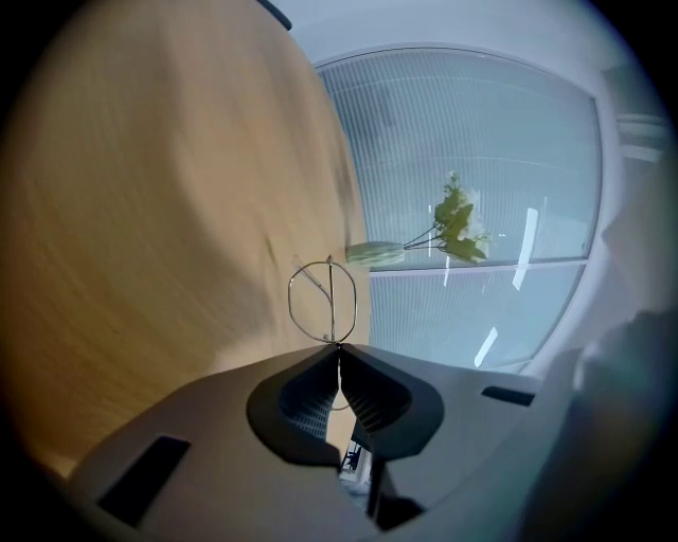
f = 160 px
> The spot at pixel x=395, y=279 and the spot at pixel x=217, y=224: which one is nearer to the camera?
The spot at pixel x=217, y=224
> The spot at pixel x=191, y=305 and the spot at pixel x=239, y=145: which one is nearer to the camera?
The spot at pixel x=191, y=305
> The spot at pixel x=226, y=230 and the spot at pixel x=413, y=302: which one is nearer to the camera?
The spot at pixel x=226, y=230
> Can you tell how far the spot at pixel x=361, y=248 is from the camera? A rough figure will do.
34 cm
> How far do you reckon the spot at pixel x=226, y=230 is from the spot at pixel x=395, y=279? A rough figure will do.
86 cm
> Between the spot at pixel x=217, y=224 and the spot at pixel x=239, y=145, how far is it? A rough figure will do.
7 cm
